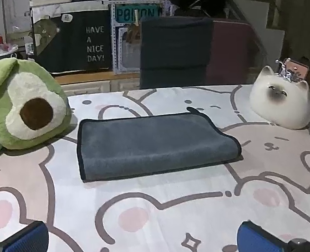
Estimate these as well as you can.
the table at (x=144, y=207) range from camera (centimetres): 42.6
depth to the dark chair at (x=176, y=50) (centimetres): 140.5
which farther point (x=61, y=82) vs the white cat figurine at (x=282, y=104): point (x=61, y=82)
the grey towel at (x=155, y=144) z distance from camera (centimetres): 55.4
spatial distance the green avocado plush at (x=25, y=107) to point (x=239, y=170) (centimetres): 42.4
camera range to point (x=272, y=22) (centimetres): 238.1
